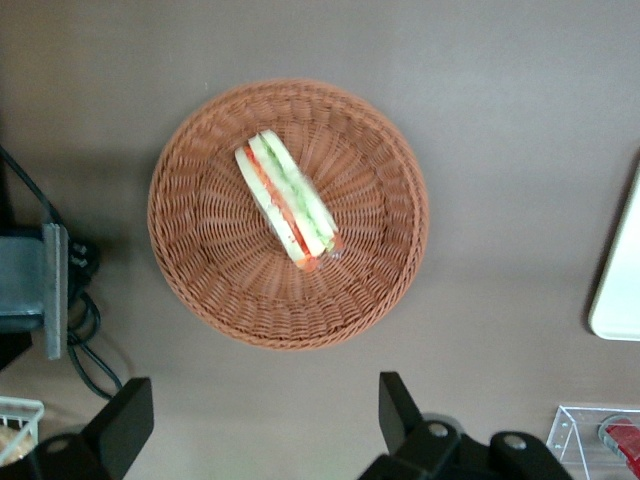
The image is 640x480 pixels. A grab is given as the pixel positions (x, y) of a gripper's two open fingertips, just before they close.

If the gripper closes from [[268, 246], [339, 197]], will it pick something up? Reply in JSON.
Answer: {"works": true}

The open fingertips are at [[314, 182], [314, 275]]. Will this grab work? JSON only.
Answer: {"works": true}

